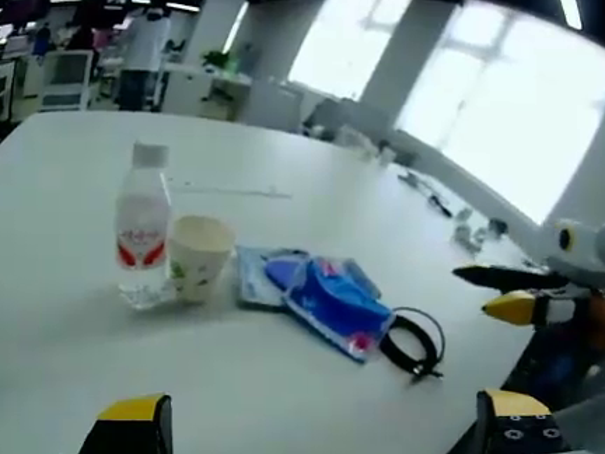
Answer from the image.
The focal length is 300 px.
Question: How much distance lies between the spot at [242, 196] and the spot at [439, 149], point to point? (Unit: centimeters)
Answer: 247.9 cm

Question: How much distance lies between the spot at [336, 58] and the spot at [275, 355], point to point? (Unit: centimeters)
Answer: 412.7 cm

Question: How much distance lies between the spot at [402, 409] and the spot at [489, 81], point to point? (Unit: centimeters)
Answer: 283.8 cm

Question: What is the depth value of the spot at [364, 203]? (Unit: centimeters)
Answer: 82.7 cm

Question: Which is closer to the camera if you compare the spot at [402, 409] and the spot at [439, 149]?
Answer: the spot at [402, 409]

Question: Give the depth of the spot at [489, 81] relative to the camera. (Unit: centimeters)
Answer: 206.7 cm

Question: closest to cam between the spot at [242, 196] and the spot at [336, 58]?
Answer: the spot at [242, 196]

Question: What's the distance to the spot at [275, 355] from the camera position? (Unit: centimeters)
Answer: 29.6 cm

